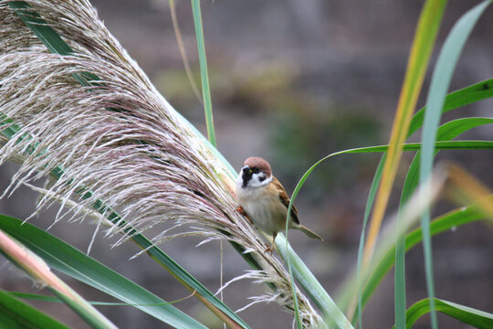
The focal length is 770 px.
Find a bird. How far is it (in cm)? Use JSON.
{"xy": [266, 200], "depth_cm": 77.9}
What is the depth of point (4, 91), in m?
0.55
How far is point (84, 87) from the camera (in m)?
0.55
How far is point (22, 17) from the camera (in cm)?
55.5
